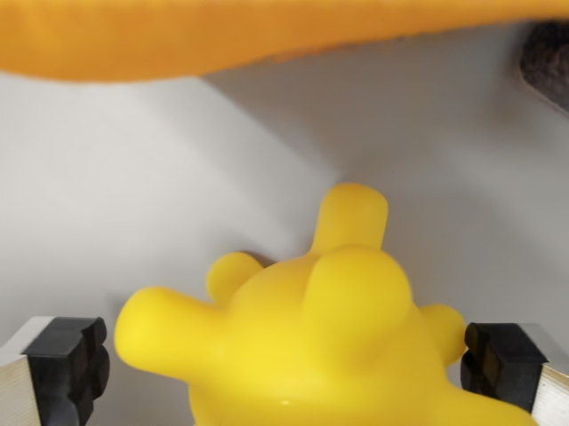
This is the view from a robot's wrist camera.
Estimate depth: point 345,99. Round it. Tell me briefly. Around 0.11 m.
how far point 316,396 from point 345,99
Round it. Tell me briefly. Just about 0.07 m.
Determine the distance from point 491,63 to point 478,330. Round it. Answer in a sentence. It's about 0.06 m.
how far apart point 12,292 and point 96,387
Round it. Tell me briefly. Best guess: 0.04 m.
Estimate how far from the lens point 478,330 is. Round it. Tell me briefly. About 0.10 m.
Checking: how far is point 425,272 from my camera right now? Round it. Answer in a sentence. I'd estimate 0.12 m.
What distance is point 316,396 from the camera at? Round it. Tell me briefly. Approximately 0.06 m.
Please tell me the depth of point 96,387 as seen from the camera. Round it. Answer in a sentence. The depth is 0.10 m.
